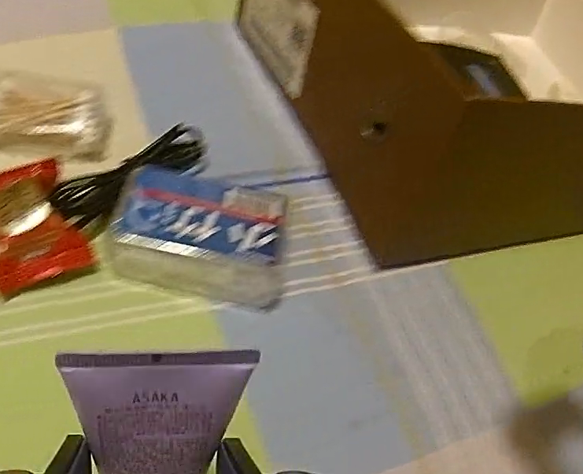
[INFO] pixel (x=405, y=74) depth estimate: 27.2 cm.
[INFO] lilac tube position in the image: (x=156, y=431)
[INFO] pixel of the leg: Not in frame.
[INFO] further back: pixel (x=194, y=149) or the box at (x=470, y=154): Pixel (x=194, y=149).
